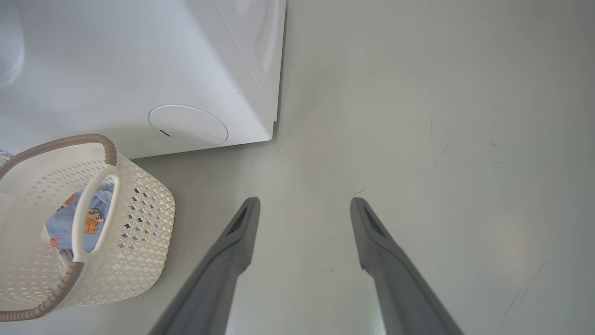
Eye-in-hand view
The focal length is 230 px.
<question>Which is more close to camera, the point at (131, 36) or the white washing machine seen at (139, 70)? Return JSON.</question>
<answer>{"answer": "point at (131, 36)"}</answer>
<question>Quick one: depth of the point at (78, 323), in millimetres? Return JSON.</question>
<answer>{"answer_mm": 340}</answer>
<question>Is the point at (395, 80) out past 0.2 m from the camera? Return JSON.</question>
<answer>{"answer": true}</answer>
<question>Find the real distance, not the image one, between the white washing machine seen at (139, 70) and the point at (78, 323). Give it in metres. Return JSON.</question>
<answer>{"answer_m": 0.41}</answer>
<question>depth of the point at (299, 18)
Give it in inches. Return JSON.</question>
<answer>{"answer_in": 19}</answer>
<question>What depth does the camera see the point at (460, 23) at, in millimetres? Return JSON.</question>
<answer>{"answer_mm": 372}</answer>
